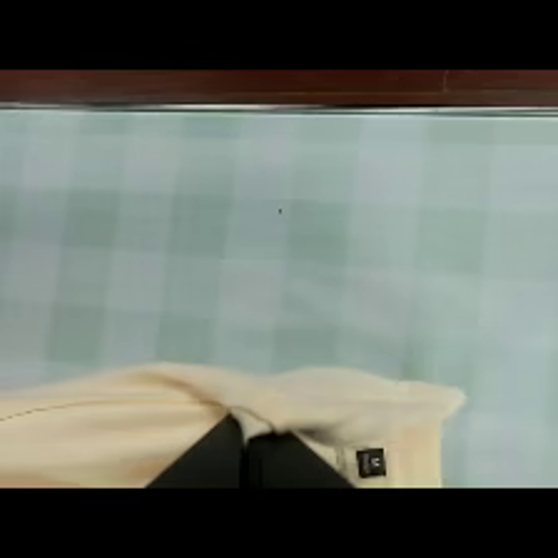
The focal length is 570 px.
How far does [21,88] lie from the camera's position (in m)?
0.41

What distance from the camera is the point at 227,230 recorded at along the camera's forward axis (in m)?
0.38

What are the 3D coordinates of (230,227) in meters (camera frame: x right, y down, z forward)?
(-0.008, -0.054, 0.375)

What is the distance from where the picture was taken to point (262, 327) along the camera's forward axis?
36.3 centimetres

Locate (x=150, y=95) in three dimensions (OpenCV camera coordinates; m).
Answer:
(-0.063, -0.147, 0.392)

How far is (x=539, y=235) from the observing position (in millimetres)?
332

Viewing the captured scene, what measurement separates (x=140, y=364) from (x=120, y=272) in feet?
0.21

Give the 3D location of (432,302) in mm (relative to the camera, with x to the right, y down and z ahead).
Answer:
(114, -4, 343)

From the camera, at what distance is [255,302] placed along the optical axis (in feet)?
1.20

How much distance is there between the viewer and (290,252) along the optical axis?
0.36 metres

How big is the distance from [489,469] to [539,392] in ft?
0.17

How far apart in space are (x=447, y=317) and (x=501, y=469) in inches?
3.58

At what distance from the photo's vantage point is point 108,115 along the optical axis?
0.40 m

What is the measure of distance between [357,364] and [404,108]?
16.3 cm

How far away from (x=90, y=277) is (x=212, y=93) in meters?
0.15

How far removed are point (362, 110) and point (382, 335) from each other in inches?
5.62

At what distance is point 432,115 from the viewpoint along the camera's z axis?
352mm

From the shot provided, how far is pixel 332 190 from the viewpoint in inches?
14.26
